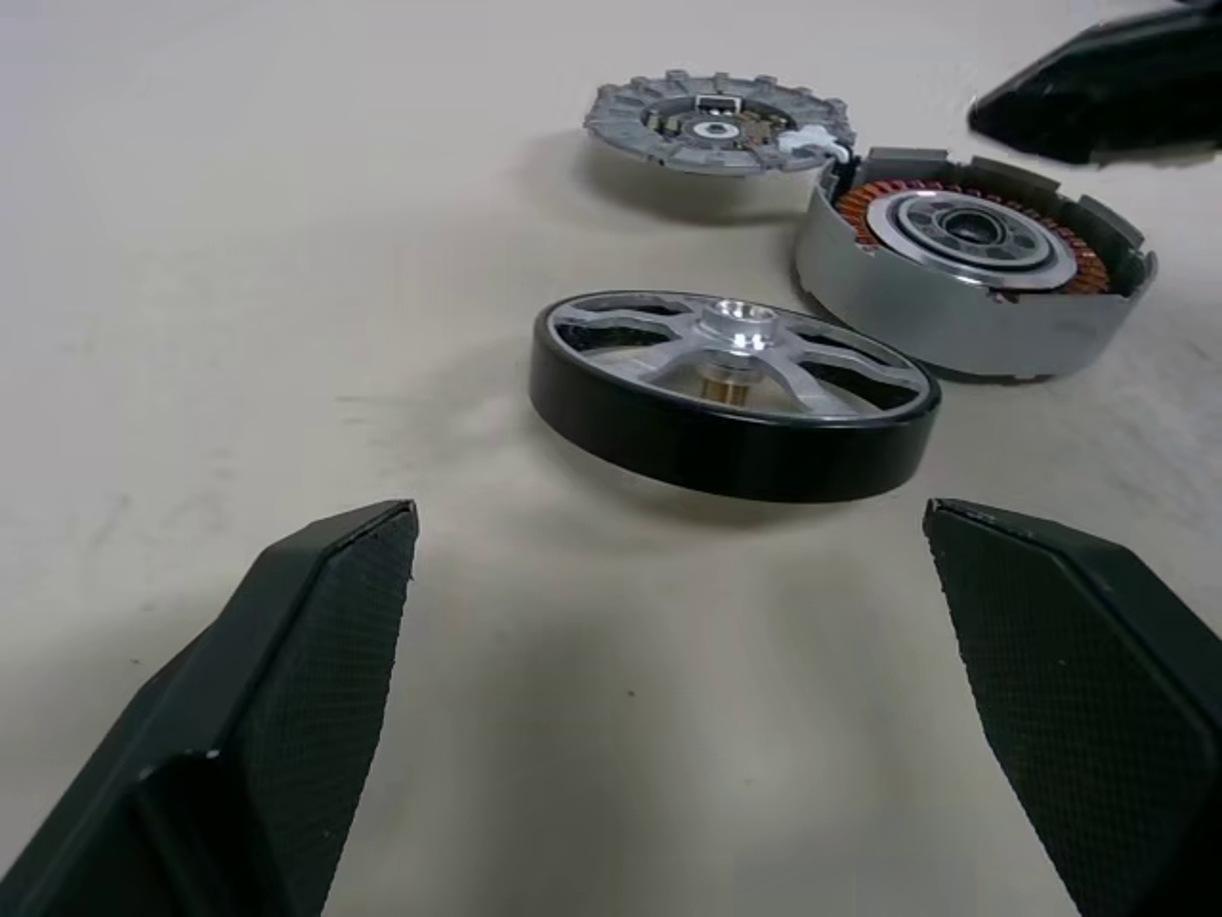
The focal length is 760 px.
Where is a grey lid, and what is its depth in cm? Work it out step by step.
Position in the image: (711, 125)
Opposite edges: (587, 117), (850, 130)
Size in pixels = √((850 − 587)² + (130 − 117)²) = 263 px
Physical size ≈ 8.6 cm
Depth = focal length × physical size ÷ size in pixels = 760 × 8.6 ÷ 263 = 24.9 cm
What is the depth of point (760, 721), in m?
0.123
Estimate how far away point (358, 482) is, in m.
0.154
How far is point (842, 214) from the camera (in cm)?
22.2
